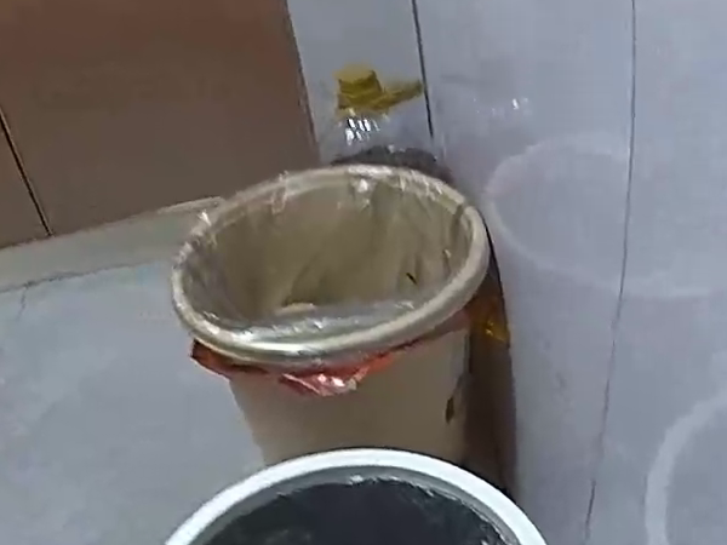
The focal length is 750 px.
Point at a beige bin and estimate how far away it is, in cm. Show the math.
Pixel: (321, 328)
Edge pixels: (178, 313), (464, 313)
Apparent span = 464 − 178 = 286 px
Real span ≈ 22.5 cm
Depth = focal length × real span / apparent span = 750 × 22.5 / 286 = 59.0 cm
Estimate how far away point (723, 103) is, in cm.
17.2
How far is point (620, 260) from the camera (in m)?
0.293
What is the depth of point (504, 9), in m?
0.387
